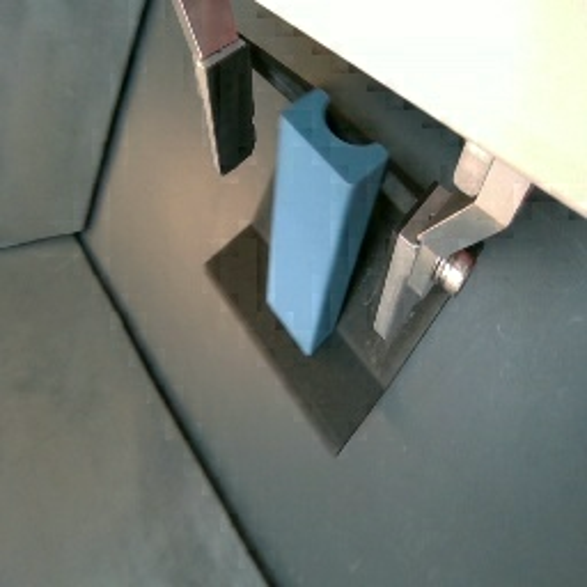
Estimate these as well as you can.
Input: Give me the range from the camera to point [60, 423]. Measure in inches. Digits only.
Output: 11.9
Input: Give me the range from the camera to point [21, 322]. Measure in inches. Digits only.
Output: 13.3
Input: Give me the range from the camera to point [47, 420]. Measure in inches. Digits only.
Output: 12.0
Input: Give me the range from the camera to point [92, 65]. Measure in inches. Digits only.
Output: 11.9
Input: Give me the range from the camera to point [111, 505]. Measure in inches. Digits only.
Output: 11.0
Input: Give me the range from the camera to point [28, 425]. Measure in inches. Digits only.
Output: 12.0
